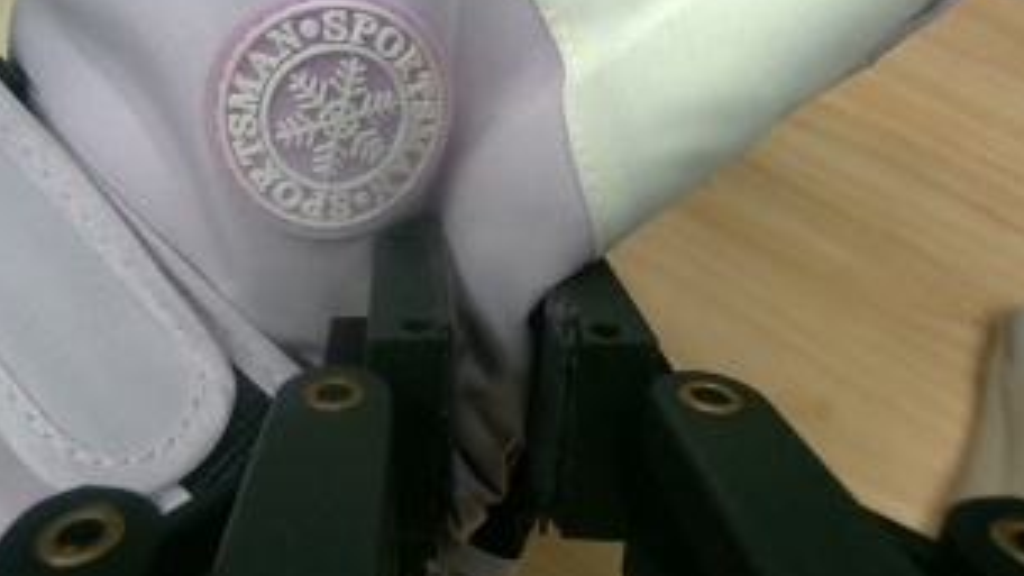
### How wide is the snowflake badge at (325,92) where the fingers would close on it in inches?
I'd estimate 1 inch.

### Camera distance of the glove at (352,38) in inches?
Roughly 3 inches from the viewpoint.

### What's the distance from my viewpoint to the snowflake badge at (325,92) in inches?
The camera is 3 inches from the snowflake badge at (325,92).

